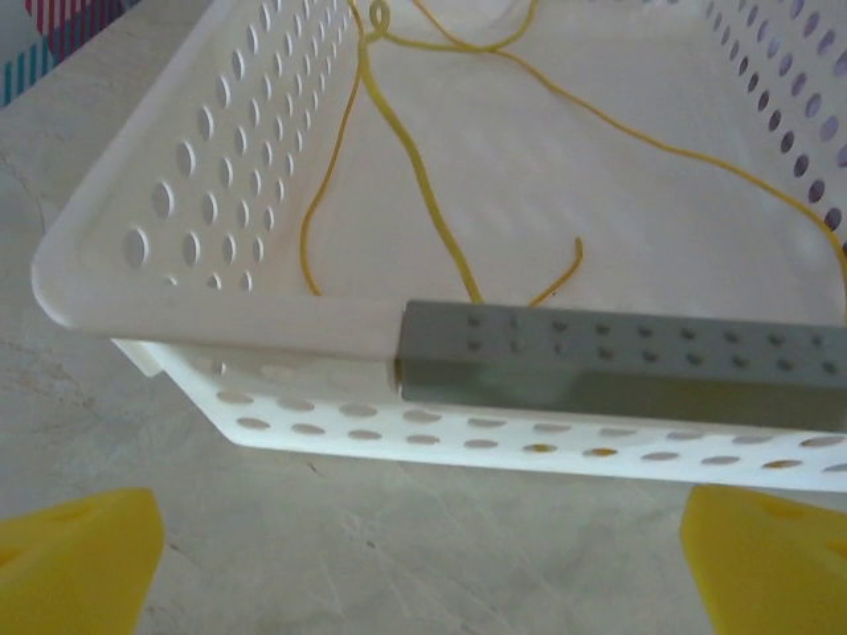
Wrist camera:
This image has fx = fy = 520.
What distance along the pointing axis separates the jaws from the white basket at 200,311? 0.007 meters
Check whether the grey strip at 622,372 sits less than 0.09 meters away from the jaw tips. yes
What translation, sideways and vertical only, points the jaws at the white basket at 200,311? left by 0.035 meters, up by 0.037 meters
